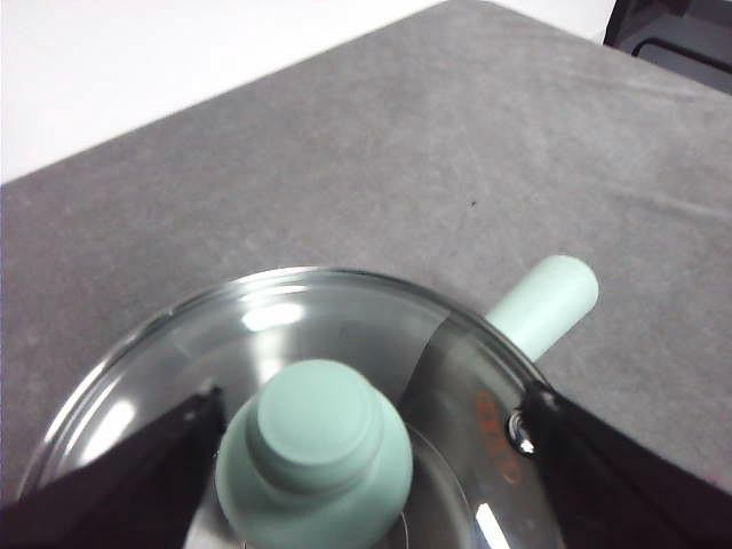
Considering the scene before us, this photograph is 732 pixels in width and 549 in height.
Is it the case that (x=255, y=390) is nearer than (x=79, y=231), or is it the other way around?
(x=255, y=390)

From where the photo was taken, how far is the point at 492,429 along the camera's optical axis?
16.3 centimetres

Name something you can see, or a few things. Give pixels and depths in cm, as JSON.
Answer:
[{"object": "lid", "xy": [492, 418], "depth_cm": 16.4}]

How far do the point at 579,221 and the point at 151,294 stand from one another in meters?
0.344

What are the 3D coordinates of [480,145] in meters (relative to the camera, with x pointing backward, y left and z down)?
(-0.505, -0.103, -0.126)

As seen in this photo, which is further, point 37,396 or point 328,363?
point 37,396

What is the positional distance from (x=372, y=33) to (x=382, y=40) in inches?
0.84

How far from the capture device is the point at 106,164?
45.5 centimetres

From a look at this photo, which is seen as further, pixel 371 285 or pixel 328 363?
pixel 371 285

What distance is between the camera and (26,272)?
372mm

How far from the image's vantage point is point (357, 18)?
24.90 inches

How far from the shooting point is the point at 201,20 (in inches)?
19.08

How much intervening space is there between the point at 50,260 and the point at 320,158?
232 millimetres

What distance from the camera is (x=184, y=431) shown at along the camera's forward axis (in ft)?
0.328

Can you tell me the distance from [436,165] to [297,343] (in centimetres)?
33.7

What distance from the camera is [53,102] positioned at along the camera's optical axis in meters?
0.427

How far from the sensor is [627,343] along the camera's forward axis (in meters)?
0.362

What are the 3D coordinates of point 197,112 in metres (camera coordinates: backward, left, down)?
(-0.515, 0.175, -0.160)
